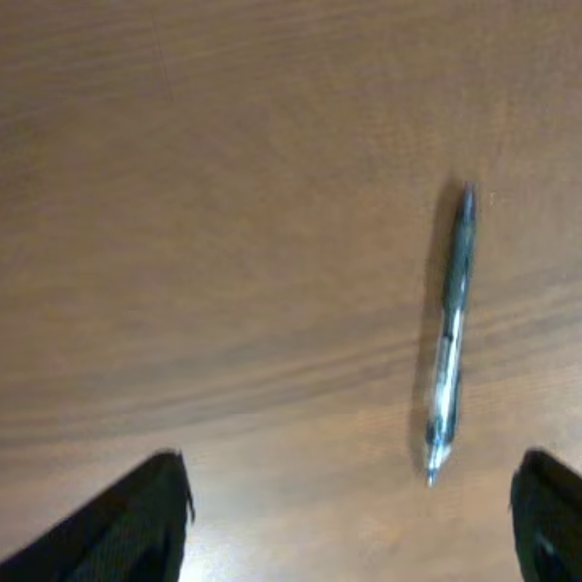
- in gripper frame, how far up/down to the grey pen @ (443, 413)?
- 3.7 inches down
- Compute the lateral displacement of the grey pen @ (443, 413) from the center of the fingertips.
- 1.6 inches to the right
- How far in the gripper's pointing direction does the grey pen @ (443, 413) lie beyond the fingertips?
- approx. 5.3 inches
